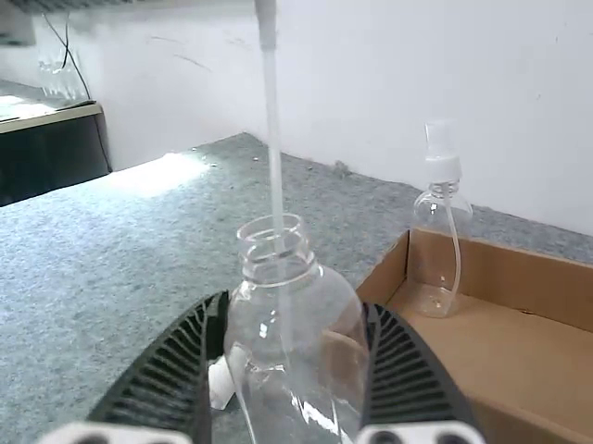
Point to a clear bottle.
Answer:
(292, 362)

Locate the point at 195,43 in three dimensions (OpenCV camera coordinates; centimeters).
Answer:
(-19.4, -31.8, 74.0)

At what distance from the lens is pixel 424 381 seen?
8.9cm

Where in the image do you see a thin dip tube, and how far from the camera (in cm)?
(271,140), 66.9 cm

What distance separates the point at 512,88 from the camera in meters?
0.41

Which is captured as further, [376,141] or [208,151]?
[208,151]

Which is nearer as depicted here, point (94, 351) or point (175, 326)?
point (175, 326)

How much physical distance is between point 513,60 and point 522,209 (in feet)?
0.49

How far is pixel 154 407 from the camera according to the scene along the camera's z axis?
83 millimetres

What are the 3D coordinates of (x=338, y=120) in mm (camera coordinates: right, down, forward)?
(45, -140, 570)

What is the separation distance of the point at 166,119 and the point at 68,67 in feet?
1.63

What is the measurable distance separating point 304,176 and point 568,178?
30.8 cm

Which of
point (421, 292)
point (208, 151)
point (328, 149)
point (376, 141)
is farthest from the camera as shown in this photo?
point (208, 151)

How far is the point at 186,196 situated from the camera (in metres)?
0.53

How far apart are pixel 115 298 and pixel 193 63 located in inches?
21.55

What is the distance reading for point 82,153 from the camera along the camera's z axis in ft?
4.05

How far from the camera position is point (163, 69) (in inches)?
33.42

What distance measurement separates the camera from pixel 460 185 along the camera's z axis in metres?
0.48

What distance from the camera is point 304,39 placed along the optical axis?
1.847ft
